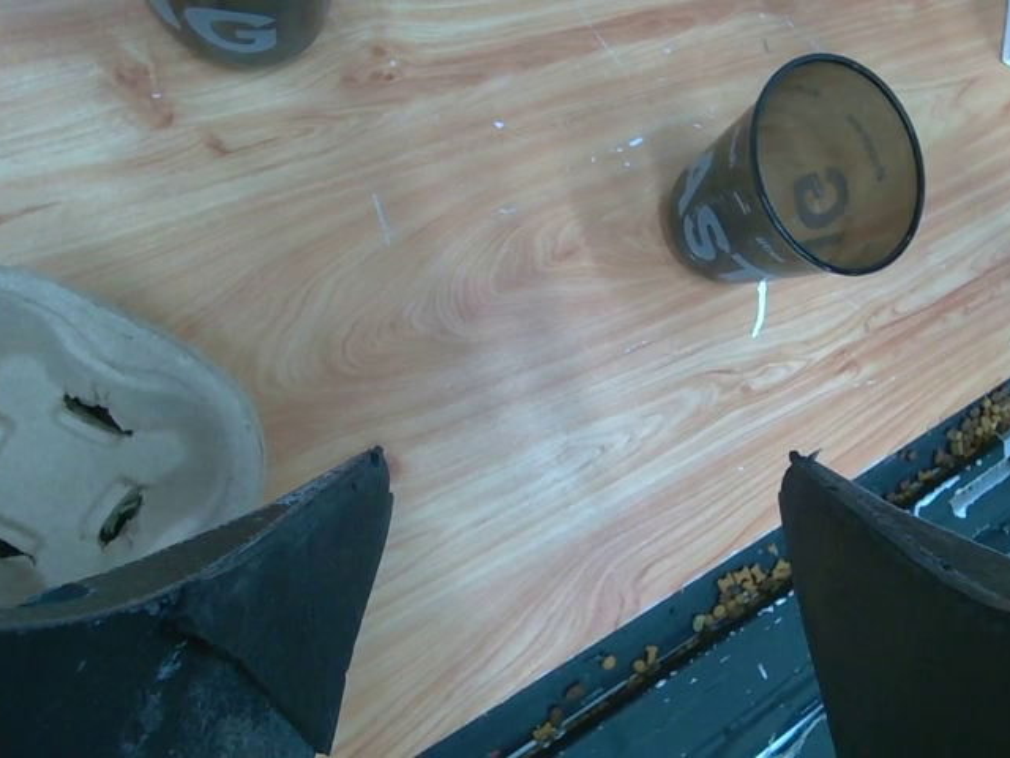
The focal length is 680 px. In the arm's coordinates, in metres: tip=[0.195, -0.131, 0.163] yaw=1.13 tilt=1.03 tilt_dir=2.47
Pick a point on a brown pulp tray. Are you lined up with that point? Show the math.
Brown pulp tray: at (52, 427)
Spot straight below the gripper: (449, 457)
Gap right in the picture: about -0.129 m
Gap up in the picture: about 0.008 m
Picture right, in the arm's axes = (cos(yaw), sin(yaw)) = (cos(1.13), sin(1.13)) = (0.427, 0.904)
Picture up, in the arm's axes = (-sin(yaw), cos(yaw)) = (-0.904, 0.427)
Move = gap right * picture right + gap up * picture up = -0.129 * (0.427, 0.904) + 0.008 * (-0.904, 0.427) = (-0.062, -0.113) m
Goal = tip + move = (0.195, -0.131) + (-0.062, -0.113) = (0.133, -0.244) m
Length of the move = sqrt((-0.062)^2 + (-0.113)^2) = 0.129 m
Lined up (within 0.02 m)? 0.129 >= 0.02, so no
